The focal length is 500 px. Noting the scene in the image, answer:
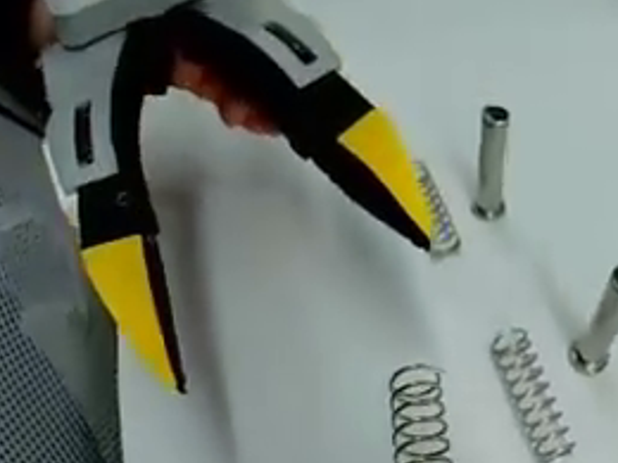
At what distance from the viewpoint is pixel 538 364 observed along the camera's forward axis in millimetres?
175

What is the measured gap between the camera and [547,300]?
19.2 cm

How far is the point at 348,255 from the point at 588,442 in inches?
5.22

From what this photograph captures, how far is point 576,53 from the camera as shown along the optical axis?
0.31 metres

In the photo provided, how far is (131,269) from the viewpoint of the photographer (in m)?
0.14

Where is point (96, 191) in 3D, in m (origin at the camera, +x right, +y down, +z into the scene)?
(-0.068, -0.014, 0.151)

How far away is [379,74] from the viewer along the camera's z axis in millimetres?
329

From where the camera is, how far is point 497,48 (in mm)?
329

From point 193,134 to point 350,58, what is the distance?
0.405 ft

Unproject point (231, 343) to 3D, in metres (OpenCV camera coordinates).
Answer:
(-0.035, 0.048, 0.216)

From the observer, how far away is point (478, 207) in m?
0.23

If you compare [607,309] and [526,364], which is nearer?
[607,309]

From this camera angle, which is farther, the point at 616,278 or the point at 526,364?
the point at 526,364

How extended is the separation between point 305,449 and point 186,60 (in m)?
0.16

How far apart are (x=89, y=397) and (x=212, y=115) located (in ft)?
0.66

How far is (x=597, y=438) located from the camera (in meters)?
0.15

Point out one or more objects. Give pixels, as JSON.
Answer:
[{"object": "held spring", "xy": [421, 419]}]

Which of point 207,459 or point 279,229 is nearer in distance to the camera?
point 207,459
